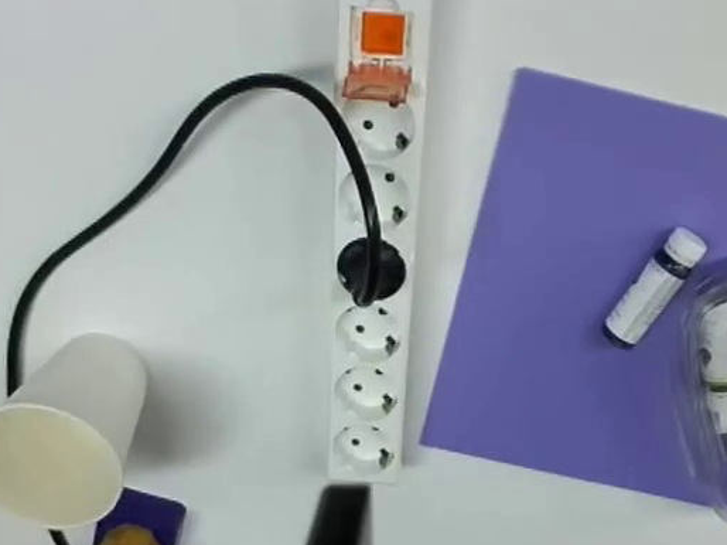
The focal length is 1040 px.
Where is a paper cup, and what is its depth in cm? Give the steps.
Position in the image: (50, 446)
Opposite edges: (2, 506), (145, 371)
Apparent size = sqrt((145 - 2)**2 + (506 - 371)**2) = 197 px
Physical size ~ 11.8 cm
Depth = focal length * physical size / apparent size = 1040 * 11.8 / 197 = 62.3 cm
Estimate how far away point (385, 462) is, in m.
0.684
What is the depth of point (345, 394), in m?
0.652
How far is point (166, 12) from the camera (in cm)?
56.0
